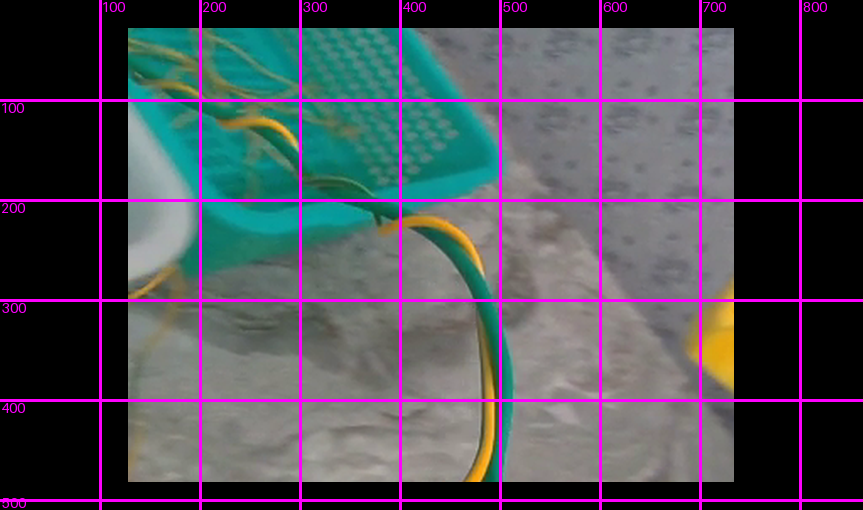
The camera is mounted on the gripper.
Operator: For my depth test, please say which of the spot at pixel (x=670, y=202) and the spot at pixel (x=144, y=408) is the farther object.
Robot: the spot at pixel (x=670, y=202)
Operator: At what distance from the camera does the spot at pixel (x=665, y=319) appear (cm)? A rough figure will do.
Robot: around 77 centimetres
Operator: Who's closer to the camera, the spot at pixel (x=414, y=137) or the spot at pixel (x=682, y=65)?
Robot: the spot at pixel (x=414, y=137)
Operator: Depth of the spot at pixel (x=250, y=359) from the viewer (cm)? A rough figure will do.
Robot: around 39 centimetres
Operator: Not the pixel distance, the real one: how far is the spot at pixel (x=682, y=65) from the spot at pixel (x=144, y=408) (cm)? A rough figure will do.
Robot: around 62 centimetres
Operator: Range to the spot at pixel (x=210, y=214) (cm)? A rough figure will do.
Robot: around 30 centimetres
